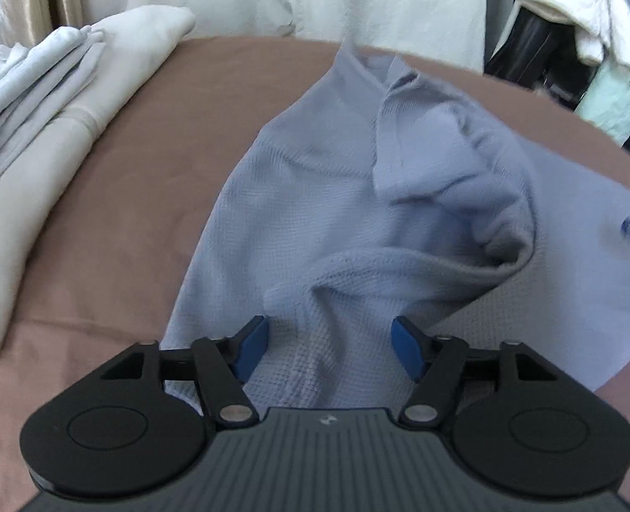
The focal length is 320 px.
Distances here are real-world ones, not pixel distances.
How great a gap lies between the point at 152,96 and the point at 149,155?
0.333 feet

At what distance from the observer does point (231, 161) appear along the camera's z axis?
0.224 metres

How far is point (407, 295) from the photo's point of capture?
156 millimetres

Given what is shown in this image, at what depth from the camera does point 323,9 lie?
0.454m

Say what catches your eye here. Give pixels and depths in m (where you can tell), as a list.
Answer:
- pale blue waffle-knit shirt [323, 190]
- brown bed cover [124, 190]: 0.210 m

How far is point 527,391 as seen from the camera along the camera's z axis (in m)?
0.058

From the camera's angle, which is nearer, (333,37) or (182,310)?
(182,310)

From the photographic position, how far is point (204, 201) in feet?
0.672

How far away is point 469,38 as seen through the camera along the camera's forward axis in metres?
0.529

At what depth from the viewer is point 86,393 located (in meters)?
0.057

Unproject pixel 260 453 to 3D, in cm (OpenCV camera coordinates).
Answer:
(-1.0, 3.6, 4.9)

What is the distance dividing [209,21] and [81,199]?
50.0cm

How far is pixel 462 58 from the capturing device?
1.841 feet

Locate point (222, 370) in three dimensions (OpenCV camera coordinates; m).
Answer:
(-0.025, 0.031, 0.080)

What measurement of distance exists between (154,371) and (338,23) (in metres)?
0.622

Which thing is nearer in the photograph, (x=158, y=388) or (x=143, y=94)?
(x=158, y=388)

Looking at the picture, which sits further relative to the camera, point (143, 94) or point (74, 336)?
point (143, 94)

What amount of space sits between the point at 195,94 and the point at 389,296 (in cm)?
26.9
